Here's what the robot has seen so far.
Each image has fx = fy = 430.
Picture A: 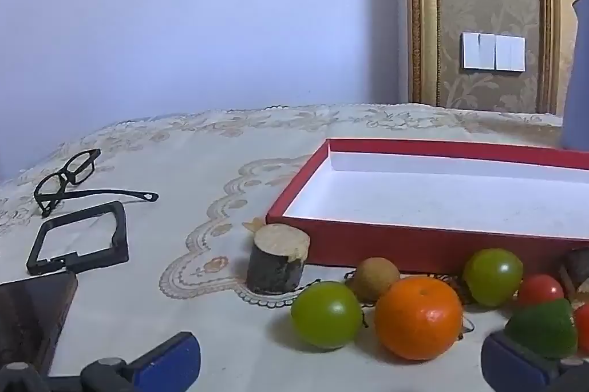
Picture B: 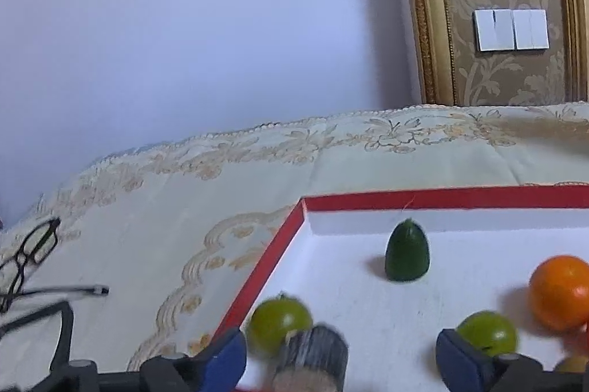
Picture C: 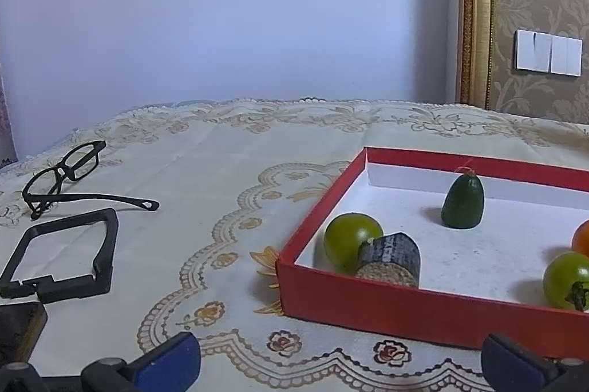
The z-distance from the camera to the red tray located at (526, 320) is 17.5 cm.
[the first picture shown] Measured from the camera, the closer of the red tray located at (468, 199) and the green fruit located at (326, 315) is the green fruit.
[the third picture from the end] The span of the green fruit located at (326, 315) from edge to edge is 3.5 cm.
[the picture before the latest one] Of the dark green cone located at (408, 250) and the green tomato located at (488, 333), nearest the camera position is the green tomato.
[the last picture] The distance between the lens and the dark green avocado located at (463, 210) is 29.1 cm.
